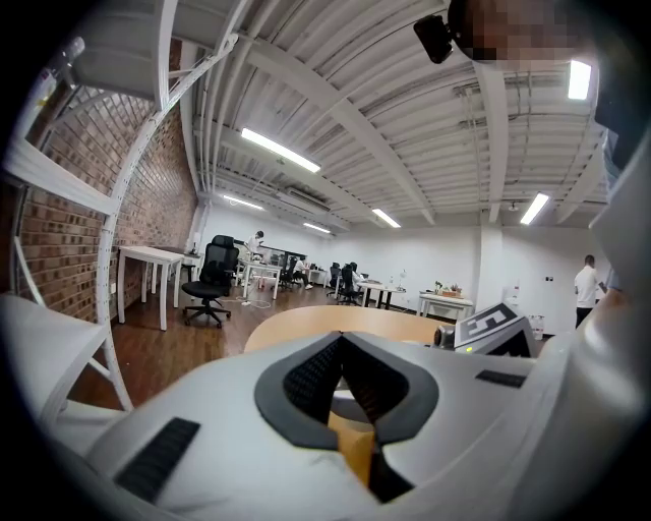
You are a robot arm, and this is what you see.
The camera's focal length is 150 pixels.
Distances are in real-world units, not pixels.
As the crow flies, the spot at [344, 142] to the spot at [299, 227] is 3.41 m.
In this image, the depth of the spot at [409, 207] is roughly 3.73 m.
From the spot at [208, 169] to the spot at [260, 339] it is 3.69 m.
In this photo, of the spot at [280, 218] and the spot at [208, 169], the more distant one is the spot at [280, 218].
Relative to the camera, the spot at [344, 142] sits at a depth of 2.07 m.
